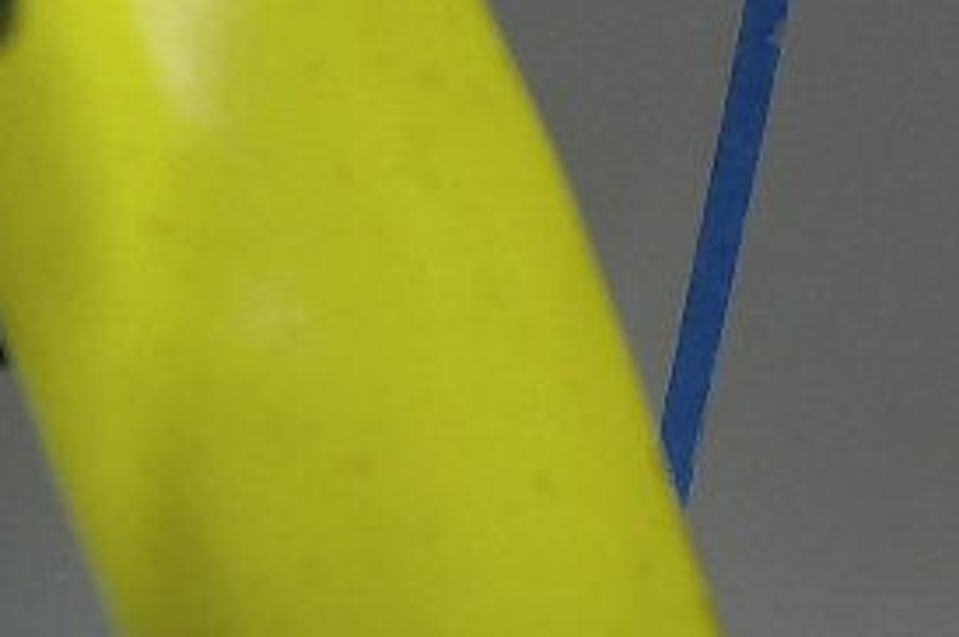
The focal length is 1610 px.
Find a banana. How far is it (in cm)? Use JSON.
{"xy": [295, 288], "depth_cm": 8.9}
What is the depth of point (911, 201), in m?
0.35
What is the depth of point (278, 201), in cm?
8.9
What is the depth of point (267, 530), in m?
0.09
